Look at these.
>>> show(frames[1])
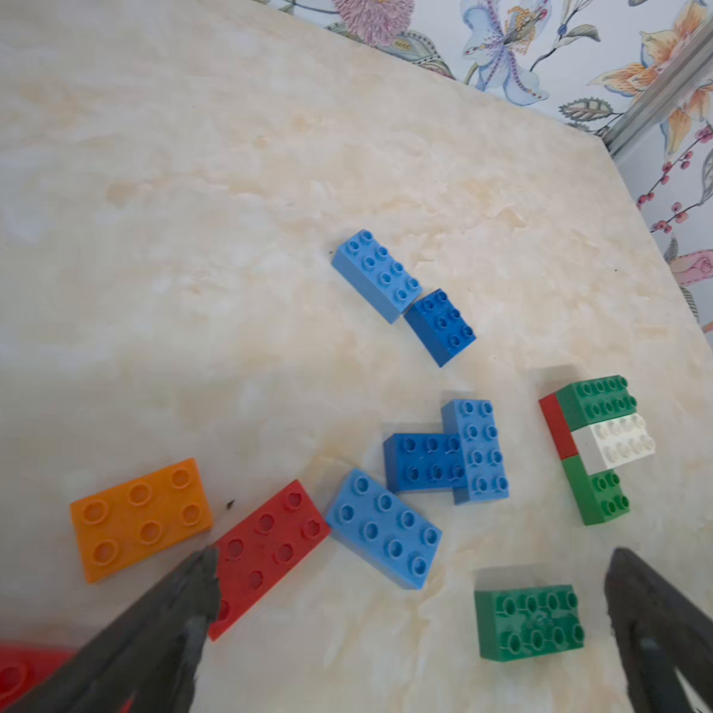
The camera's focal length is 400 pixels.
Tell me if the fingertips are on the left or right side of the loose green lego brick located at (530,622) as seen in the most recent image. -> left
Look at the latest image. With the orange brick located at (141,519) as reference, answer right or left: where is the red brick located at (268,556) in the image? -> right
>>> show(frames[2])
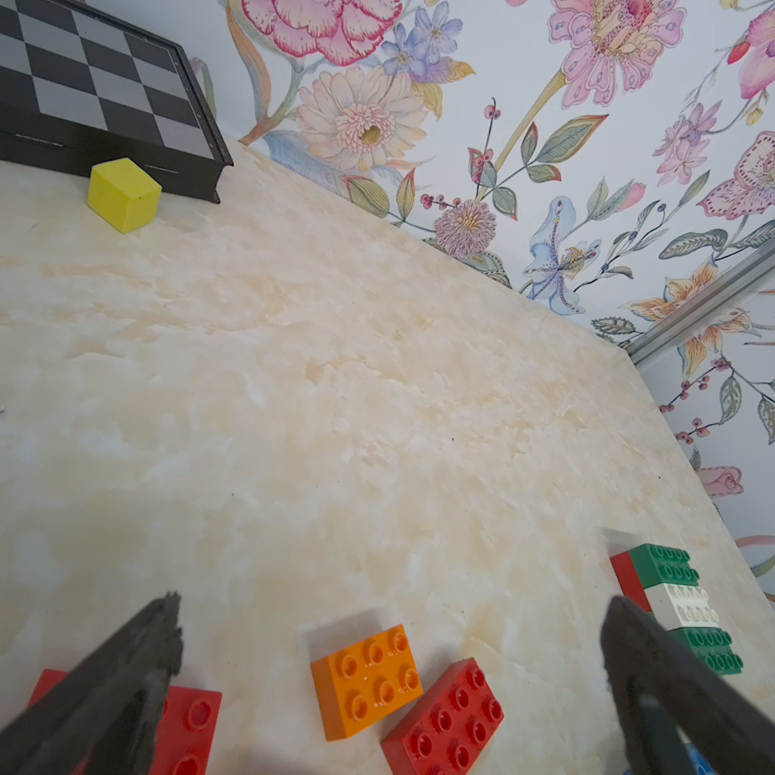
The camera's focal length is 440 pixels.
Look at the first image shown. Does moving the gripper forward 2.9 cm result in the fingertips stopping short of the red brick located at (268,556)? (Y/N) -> Y
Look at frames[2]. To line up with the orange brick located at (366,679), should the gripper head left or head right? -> left
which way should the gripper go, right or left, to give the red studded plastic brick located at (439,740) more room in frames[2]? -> left
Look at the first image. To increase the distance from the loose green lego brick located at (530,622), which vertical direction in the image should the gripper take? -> up
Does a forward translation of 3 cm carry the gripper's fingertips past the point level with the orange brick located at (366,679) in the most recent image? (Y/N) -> N
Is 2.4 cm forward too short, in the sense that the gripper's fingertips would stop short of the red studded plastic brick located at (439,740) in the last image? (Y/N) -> Y
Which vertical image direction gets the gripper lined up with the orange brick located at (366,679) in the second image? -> down
